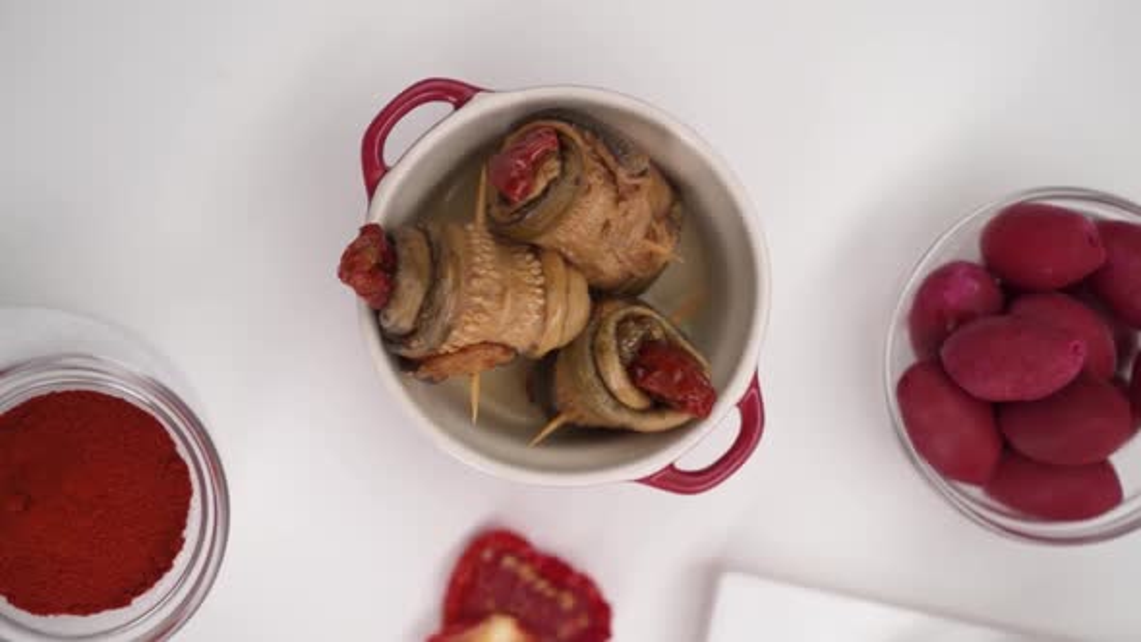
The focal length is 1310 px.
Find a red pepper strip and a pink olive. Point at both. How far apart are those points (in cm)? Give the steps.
Red pepper strip: pixel (673, 378), depth ≈ 30.0 cm
Pink olive: pixel (1012, 358), depth ≈ 32.1 cm
Gap across the image ≈ 8.5 cm
Depth gap = 32.1 - 30.0 = 2.1 cm
Distance = √(gap across the image² + depth gap²) = √(8.5² + 2.1²) = 8.8 cm
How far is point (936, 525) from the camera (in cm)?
36.5
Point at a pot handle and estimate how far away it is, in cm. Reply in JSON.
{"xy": [726, 461], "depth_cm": 32.5}
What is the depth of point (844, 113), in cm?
36.0
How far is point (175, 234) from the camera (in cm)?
35.4
